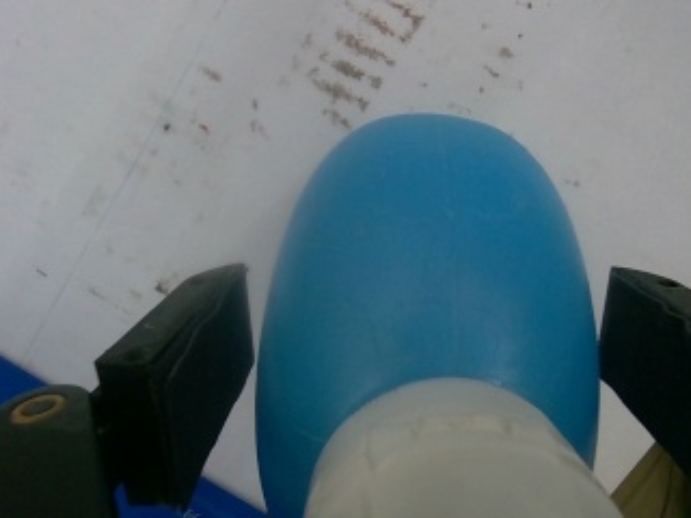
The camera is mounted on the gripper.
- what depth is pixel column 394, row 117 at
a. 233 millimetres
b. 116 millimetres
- b. 116 millimetres
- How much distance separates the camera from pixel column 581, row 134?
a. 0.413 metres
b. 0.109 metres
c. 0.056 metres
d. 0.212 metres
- d. 0.212 metres
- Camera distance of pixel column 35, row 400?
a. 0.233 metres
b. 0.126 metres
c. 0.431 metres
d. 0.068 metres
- d. 0.068 metres
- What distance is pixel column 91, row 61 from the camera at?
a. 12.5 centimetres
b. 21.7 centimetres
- b. 21.7 centimetres
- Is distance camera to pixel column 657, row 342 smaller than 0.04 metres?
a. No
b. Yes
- a. No
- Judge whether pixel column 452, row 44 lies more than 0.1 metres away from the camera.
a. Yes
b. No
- a. Yes
